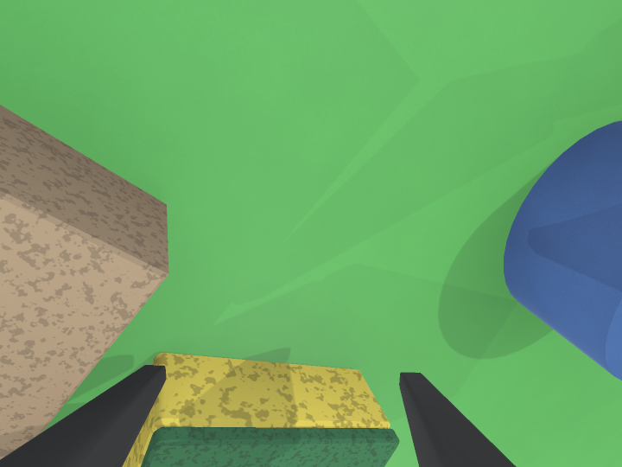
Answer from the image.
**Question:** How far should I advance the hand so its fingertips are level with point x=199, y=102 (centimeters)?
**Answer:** 0.5cm

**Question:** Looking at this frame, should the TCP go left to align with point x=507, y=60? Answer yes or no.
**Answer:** No

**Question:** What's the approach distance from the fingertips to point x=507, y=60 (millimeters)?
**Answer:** 36mm

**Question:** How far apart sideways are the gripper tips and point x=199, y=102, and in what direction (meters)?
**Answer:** Left: 0.021m

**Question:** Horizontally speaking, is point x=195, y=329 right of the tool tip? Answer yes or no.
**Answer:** No

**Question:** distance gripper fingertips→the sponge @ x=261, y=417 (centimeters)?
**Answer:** 1.9cm

